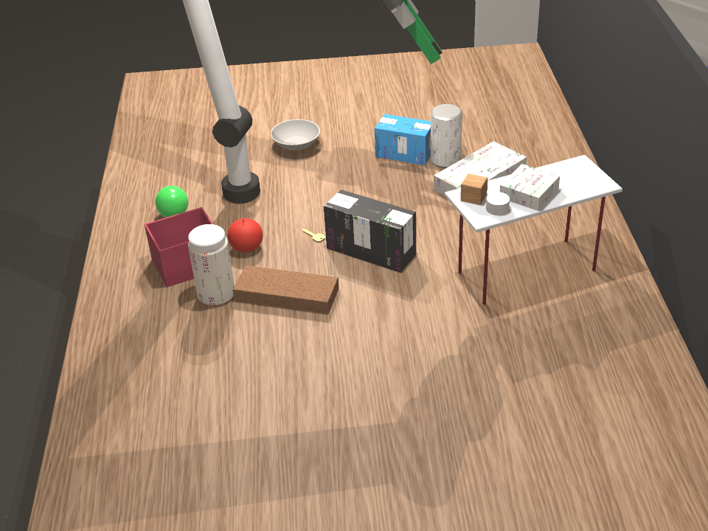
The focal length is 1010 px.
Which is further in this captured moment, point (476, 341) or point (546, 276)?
point (546, 276)

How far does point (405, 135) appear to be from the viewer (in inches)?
84.82

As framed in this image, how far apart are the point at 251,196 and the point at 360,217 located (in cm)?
32.2

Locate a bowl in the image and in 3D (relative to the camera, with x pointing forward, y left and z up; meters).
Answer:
(295, 134), at (2.295, 0.133, 0.297)

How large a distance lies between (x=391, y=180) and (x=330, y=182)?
130 millimetres

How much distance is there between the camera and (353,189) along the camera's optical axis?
2124 millimetres

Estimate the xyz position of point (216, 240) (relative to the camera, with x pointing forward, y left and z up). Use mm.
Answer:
(1768, 240, 43)

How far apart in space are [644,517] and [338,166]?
1.05 metres

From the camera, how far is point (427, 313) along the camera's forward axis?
5.924 feet

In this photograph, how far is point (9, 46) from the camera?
411.6 centimetres

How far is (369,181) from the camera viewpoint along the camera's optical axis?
214.6 cm

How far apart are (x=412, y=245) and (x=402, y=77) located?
0.72m

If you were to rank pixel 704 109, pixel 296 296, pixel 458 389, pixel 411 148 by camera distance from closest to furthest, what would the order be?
pixel 704 109, pixel 458 389, pixel 296 296, pixel 411 148

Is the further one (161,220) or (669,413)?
(161,220)

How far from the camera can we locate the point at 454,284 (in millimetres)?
1867

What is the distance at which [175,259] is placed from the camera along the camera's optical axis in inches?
73.56

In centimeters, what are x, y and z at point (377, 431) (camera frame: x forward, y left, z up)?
(159.2, -3.8, -26.1)

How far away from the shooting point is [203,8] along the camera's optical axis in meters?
1.86
